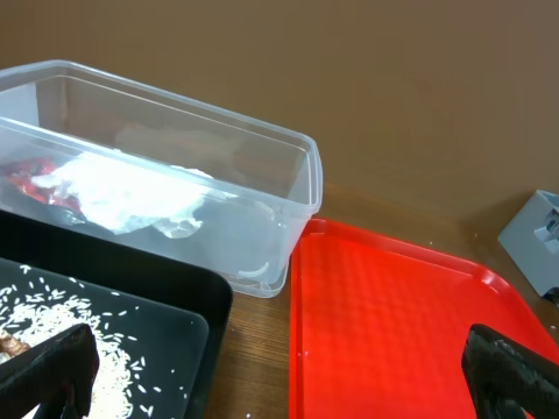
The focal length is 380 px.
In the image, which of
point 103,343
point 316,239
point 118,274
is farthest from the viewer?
point 316,239

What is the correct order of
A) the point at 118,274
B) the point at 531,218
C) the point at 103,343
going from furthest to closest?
the point at 531,218 → the point at 118,274 → the point at 103,343

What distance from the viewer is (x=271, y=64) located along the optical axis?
54.6cm

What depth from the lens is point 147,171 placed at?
28.9cm

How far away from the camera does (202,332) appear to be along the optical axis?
29.8 cm

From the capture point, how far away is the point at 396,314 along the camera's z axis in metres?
0.386

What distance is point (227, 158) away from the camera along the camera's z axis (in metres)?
0.480

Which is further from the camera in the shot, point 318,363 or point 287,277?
point 287,277

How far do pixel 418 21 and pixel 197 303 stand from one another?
459mm

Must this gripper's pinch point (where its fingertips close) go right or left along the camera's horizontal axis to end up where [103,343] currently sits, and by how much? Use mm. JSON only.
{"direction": "left", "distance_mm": 124}

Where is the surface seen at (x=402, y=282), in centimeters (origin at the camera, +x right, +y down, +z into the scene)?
(14.4, 8.6, 44.2)

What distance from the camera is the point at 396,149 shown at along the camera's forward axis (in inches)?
23.48

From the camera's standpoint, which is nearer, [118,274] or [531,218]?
[118,274]

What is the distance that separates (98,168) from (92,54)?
349 mm

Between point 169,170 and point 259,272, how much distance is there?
0.422ft

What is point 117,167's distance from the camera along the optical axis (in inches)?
11.49

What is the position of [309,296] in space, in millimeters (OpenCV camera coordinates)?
(29, 85, 372)

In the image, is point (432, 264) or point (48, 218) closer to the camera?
point (48, 218)

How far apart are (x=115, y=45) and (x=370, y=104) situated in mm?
382

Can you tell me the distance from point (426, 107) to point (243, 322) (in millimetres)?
425

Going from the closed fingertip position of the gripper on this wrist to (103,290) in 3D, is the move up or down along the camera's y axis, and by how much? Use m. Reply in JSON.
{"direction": "down", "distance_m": 0.031}

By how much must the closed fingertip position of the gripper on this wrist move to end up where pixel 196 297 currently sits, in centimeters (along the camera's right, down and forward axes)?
(-6.7, 3.7, 21.0)

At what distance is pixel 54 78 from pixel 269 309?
34.4 cm

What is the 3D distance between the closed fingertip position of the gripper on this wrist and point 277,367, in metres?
0.219

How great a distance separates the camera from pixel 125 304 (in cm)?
29.9

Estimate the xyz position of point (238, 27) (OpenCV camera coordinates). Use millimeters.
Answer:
(-57, -253, 524)

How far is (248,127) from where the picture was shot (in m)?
0.456
